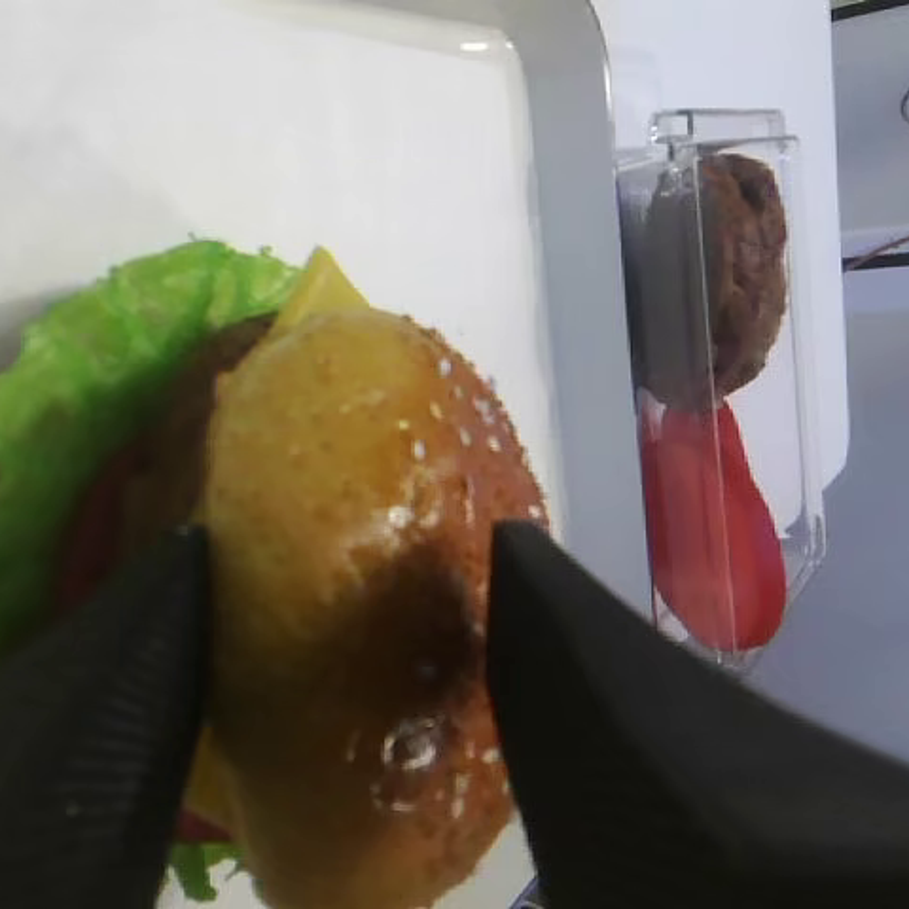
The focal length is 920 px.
Should the hand be moved left or right to match up with the hamburger at (228, 389)? Use a full sentence.
The side of the gripper that the hamburger at (228, 389) is on is the left.
How far does the hand have to reach forward to get level with the hamburger at (228, 389)? (in metres) Use a full sentence.
Along the gripper's pointing direction, the hamburger at (228, 389) lies ahead of the fingertips by 0.010 m.
How far above or below the gripper's pointing line is the hamburger at (228, 389) in the wrist camera image? (in metres) Use a full sentence.
In the tool frame, the up-or-down offset from the tool line to the hamburger at (228, 389) is 0.029 m up.
